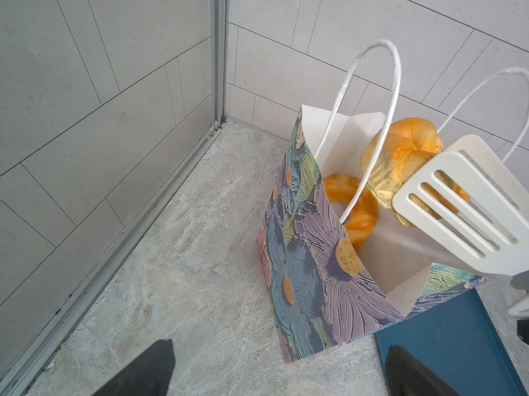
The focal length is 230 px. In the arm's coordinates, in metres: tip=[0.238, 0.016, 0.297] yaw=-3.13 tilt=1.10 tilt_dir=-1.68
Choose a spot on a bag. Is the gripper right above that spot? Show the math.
Bag: at (341, 294)
Spot straight below the gripper: (230, 384)
Gap right in the image ≈ 0.070 m
Gap up in the image ≈ 0.049 m
Image right, in the arm's axes = (cos(yaw), sin(yaw)) = (cos(-3.13), sin(-3.13)) = (-1.000, -0.012)
Image up, in the arm's axes = (-sin(yaw), cos(yaw)) = (0.012, -1.000)
Move = gap right × image right + gap up × image up = 0.070 × (-1.000, -0.012) + 0.049 × (0.012, -1.000) = (-0.069, -0.050) m
Goal = tip + move = (0.238, 0.016) + (-0.069, -0.050) = (0.169, -0.034) m
Distance to move = √((-0.069)² + (-0.050)²) = 0.085 m
Lined up (within 0.02 m)? 0.085 ≥ 0.02, so no
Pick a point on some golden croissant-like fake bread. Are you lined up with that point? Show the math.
Golden croissant-like fake bread: at (412, 145)
Spot straight below the gripper: (230, 384)
Gap right in the image ≈ 0.101 m
Gap up in the image ≈ 0.129 m
Image right, in the arm's axes = (cos(yaw), sin(yaw)) = (cos(-3.13), sin(-3.13)) = (-1.000, -0.012)
Image up, in the arm's axes = (-sin(yaw), cos(yaw)) = (0.012, -1.000)
Move = gap right × image right + gap up × image up = 0.101 × (-1.000, -0.012) + 0.129 × (0.012, -1.000) = (-0.099, -0.130) m
Goal = tip + move = (0.238, 0.016) + (-0.099, -0.130) = (0.139, -0.114) m
Distance to move = √((-0.099)² + (-0.130)²) = 0.163 m
Lined up (within 0.02 m)? 0.163 ≥ 0.02, so no
